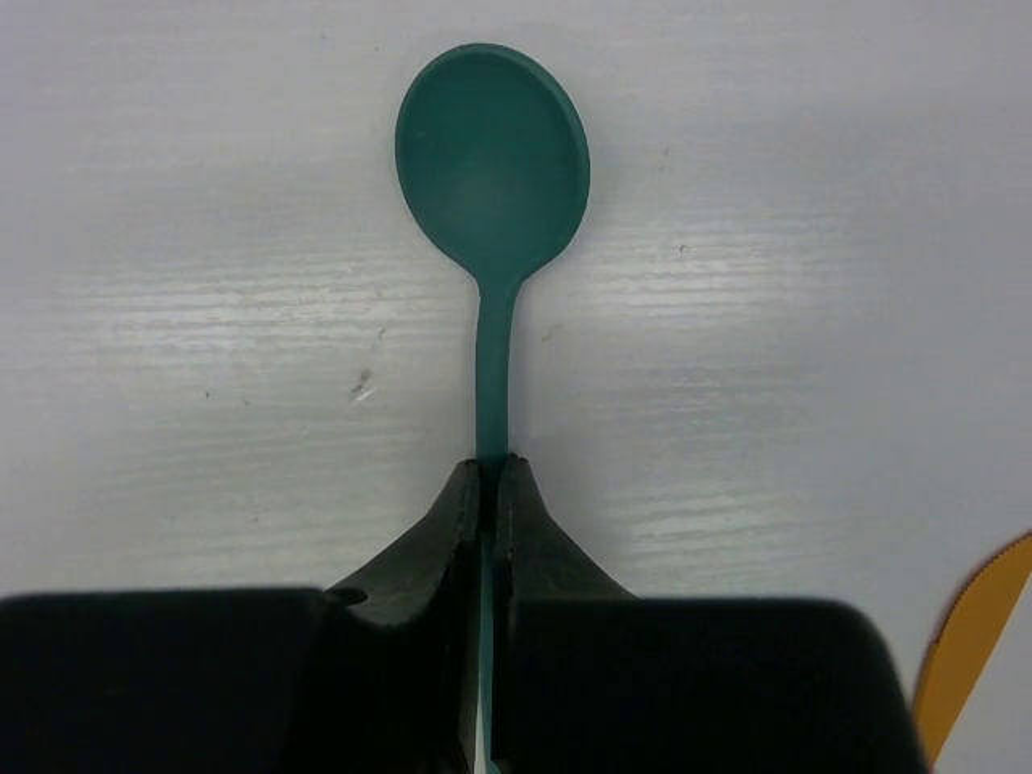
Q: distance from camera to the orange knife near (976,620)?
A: 15.8 cm
